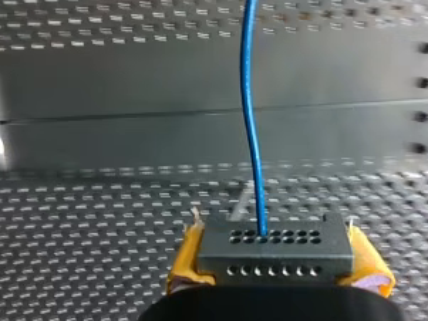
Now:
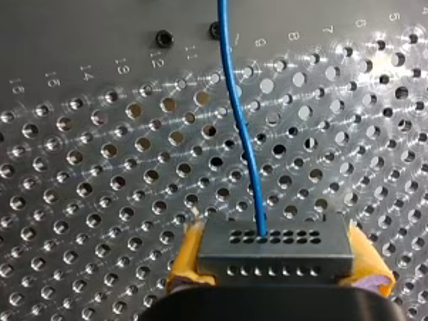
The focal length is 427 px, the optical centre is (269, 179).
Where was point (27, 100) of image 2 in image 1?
[329, 170]
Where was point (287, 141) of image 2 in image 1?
out of view
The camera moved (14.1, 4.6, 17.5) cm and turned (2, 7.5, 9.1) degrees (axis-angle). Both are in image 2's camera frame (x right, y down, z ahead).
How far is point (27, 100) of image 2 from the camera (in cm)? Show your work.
Same point in image 1: (329, 170)
Lens distortion: small
Corrected for the turn = (329, 170) rotated by (-2, -7.5, -9.1) degrees = (272, 180)
Disparity in x = 272 - 27 = 245 px
Pixels from centre = 272 - 269 = 3 px
Depth = (focal length * move right - pixels from centre * move ahead) / disparity = (427 * 14.1 - 3 * 17.5) / 245 = (6020.7 - 52.5) / 245 = 5968.2 / 245 = 24.4 cm
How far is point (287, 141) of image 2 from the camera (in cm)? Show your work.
Same point in image 1: out of view, so can't triangulate
Depth by eye ≈ 26.4 cm
